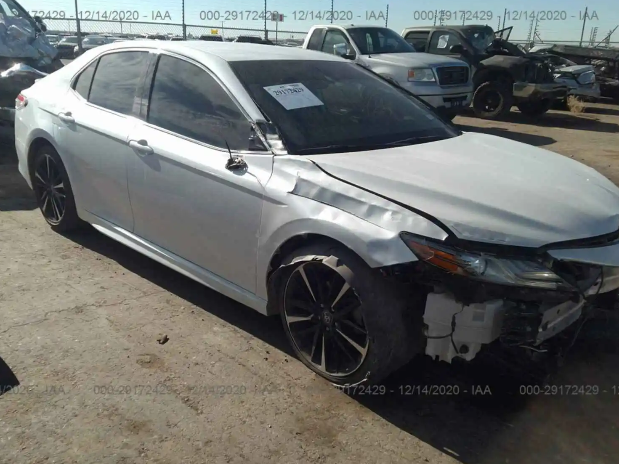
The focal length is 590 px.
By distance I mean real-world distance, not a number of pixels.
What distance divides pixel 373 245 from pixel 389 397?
89cm

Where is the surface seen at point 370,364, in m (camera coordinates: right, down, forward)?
(0.29, 0.64, 2.81)

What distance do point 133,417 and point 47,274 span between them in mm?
1916

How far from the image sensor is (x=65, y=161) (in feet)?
14.6

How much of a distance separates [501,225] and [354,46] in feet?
30.2

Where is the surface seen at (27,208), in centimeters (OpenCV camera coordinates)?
(-278, -23, 572)

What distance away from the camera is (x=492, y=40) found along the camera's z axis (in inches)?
536

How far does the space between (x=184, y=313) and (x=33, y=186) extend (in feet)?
7.19

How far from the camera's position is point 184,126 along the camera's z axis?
357 centimetres

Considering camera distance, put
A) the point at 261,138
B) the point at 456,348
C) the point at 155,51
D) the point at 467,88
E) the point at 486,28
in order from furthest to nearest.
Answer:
the point at 486,28 > the point at 467,88 > the point at 155,51 > the point at 261,138 > the point at 456,348

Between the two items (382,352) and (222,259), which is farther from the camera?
(222,259)

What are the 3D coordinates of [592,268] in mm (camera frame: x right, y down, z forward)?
(1308, 167, 2732)

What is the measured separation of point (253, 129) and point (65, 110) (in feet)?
6.61

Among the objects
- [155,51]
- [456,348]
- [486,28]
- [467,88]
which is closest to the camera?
[456,348]

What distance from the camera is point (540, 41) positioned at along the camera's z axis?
2333cm

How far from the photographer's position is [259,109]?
3.28 m

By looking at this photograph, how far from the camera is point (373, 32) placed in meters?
11.5

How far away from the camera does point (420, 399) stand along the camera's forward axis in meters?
3.04

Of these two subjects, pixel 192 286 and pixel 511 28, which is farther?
pixel 511 28

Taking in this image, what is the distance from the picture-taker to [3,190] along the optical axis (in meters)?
6.26

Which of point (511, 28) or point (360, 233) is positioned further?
point (511, 28)

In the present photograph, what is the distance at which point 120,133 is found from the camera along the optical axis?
3.90m

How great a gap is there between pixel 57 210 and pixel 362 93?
2.75m
